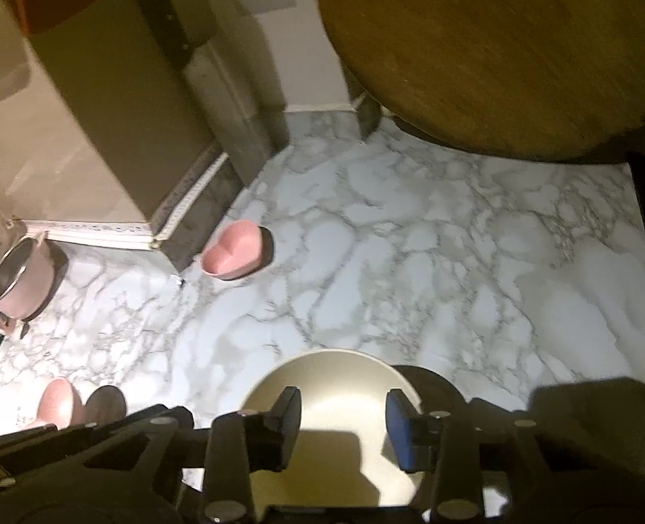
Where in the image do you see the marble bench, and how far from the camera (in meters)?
[458, 272], 0.348 meters

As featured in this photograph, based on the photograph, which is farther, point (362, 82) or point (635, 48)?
point (362, 82)

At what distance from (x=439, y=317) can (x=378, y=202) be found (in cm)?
16.2

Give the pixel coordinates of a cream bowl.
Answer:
(336, 384)

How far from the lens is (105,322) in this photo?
1.419ft

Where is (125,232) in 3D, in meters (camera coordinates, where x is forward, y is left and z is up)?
(0.429, 0.234, 0.039)

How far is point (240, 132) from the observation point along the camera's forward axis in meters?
0.483

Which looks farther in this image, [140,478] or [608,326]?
[608,326]

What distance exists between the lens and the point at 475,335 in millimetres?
305

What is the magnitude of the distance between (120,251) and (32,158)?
171mm

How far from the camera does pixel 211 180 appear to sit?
0.461 m

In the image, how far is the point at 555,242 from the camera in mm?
341

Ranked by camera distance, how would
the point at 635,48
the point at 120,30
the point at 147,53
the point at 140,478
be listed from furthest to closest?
the point at 147,53 → the point at 120,30 → the point at 635,48 → the point at 140,478

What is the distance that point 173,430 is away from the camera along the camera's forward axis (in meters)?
0.084

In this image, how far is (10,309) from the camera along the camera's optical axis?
0.449m

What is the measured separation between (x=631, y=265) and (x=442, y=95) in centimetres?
26.8

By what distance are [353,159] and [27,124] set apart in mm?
396

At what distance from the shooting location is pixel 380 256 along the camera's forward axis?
0.383m

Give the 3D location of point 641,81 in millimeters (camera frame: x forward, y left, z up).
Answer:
(266, -309, 193)
